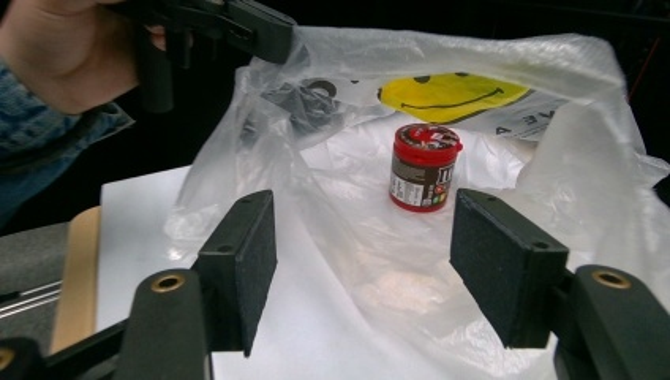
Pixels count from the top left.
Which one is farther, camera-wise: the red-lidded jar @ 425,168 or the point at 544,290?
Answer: The red-lidded jar @ 425,168 is the more distant one.
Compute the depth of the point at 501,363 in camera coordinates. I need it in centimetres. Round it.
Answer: Maybe 23 centimetres.
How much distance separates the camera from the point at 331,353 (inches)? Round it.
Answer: 9 inches.
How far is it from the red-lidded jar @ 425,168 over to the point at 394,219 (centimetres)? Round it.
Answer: The distance is about 6 centimetres.
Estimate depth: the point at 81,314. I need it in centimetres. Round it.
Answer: Its depth is about 27 centimetres.
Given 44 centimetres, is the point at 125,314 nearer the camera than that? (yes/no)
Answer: Yes
